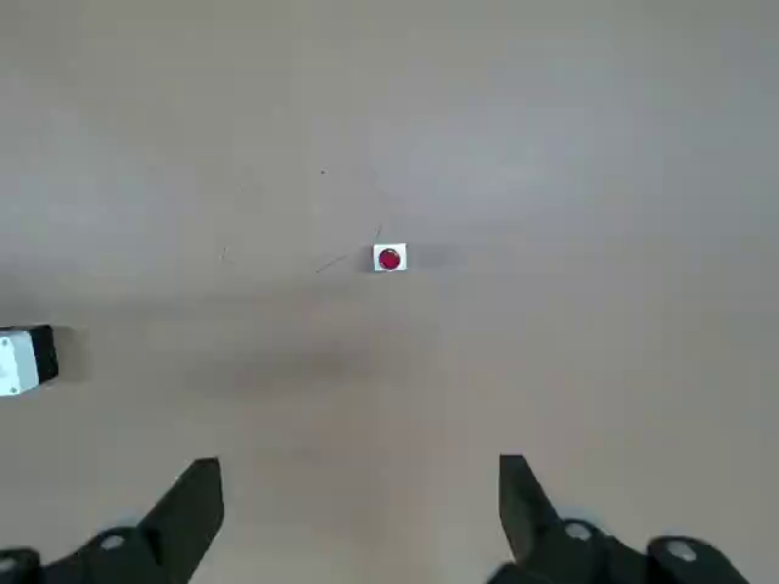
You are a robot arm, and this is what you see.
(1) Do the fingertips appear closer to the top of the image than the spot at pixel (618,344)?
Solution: no
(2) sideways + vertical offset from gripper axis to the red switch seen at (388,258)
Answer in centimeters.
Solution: 0.5 to the right, 5.1 up
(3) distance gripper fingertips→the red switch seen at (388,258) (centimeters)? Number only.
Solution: 37.1
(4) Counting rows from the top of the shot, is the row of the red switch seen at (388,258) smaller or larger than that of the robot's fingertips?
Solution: smaller
